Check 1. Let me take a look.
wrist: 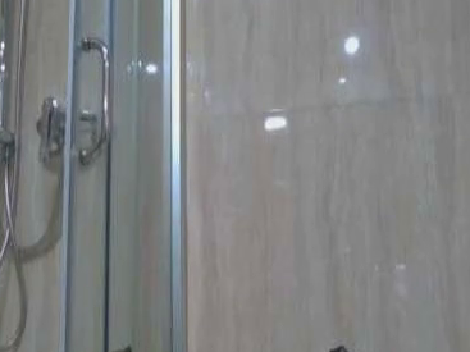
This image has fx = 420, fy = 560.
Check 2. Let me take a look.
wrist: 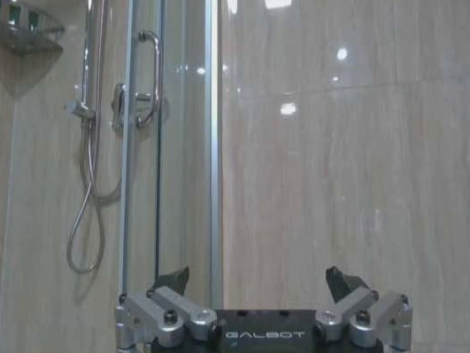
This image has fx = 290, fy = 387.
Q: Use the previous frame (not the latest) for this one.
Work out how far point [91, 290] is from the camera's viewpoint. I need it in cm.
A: about 60.2 centimetres
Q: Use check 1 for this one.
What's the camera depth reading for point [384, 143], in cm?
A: about 102.7 centimetres
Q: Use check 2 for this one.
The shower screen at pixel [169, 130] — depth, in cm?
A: about 68.9 centimetres
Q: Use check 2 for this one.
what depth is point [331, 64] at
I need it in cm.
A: about 96.4 centimetres
